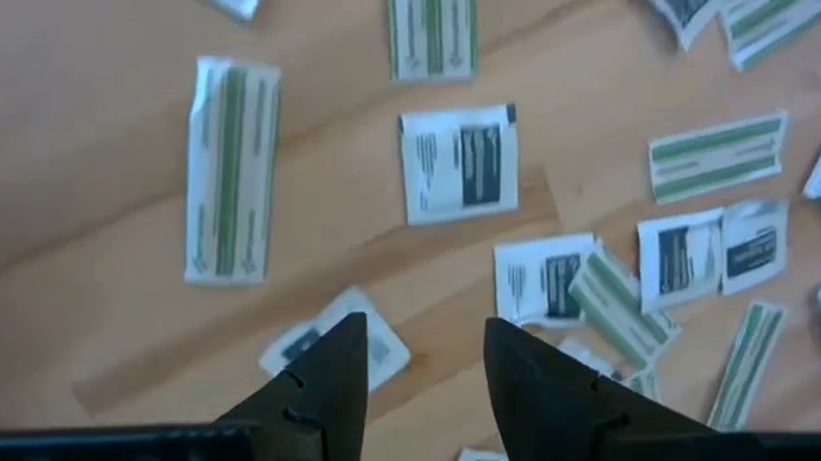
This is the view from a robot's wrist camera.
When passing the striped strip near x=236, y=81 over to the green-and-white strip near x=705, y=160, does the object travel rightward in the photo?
yes

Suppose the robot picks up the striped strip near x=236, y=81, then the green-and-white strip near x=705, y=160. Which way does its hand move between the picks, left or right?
right

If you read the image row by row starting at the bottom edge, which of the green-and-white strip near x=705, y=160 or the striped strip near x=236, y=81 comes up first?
the green-and-white strip

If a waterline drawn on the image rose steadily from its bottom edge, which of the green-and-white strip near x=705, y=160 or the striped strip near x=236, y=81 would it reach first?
the green-and-white strip

